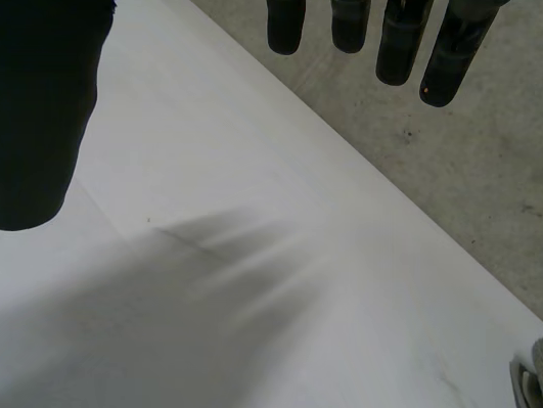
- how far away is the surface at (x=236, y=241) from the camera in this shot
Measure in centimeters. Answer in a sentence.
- It's about 26.3 centimetres away.
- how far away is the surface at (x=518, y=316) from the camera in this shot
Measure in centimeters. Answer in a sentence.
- It's about 53.8 centimetres away.
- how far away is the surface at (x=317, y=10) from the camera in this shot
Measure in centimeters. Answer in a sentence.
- It's about 69.4 centimetres away.
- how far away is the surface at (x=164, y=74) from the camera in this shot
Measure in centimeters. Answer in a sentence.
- It's about 40.2 centimetres away.
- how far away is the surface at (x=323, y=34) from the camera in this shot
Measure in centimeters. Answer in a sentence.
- It's about 69.5 centimetres away.
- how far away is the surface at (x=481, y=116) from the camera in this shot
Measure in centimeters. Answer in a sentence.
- It's about 59.8 centimetres away.
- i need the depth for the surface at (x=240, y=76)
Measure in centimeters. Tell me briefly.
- Depth: 57.8 centimetres.
